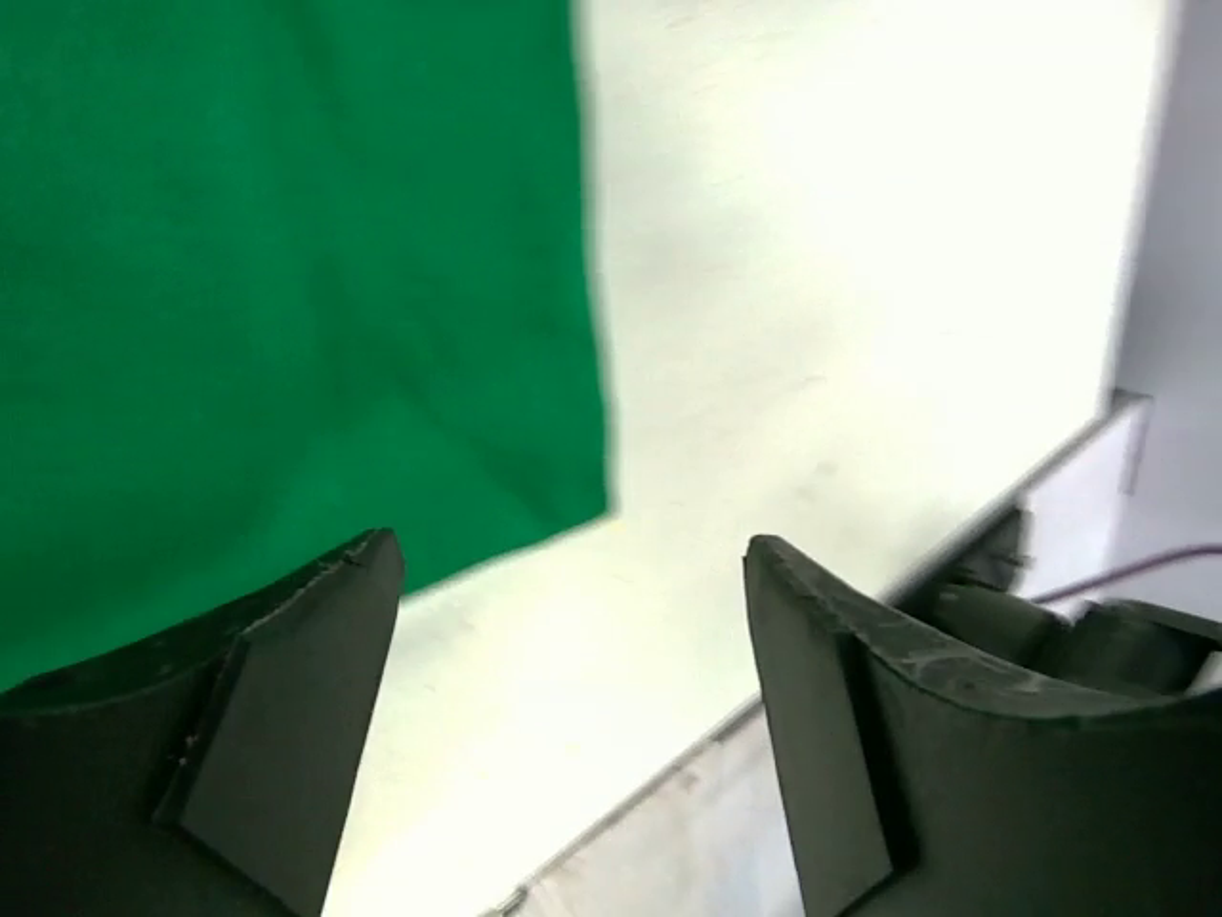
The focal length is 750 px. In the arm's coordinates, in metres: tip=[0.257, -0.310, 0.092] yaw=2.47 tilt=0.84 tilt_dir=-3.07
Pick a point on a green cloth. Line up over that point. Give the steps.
Green cloth: at (294, 304)
Going straight down, the gripper lands at: (405, 454)
Gap right in the picture: about -0.024 m
Gap up in the picture: about 0.043 m
Picture right, in the arm's axes = (cos(yaw), sin(yaw)) = (cos(2.47), sin(2.47)) = (-0.783, 0.622)
Picture up, in the arm's axes = (-sin(yaw), cos(yaw)) = (-0.622, -0.783)
Move = gap right * picture right + gap up * picture up = -0.024 * (-0.783, 0.622) + 0.043 * (-0.622, -0.783) = (-0.008, -0.049) m
Goal = tip + move = (0.257, -0.310) + (-0.008, -0.049) = (0.249, -0.359) m
Distance to move = sqrt((-0.008)^2 + (-0.049)^2) = 0.050 m
Lined up to begin with (within 0.02 m)? 0.050 >= 0.02, so no
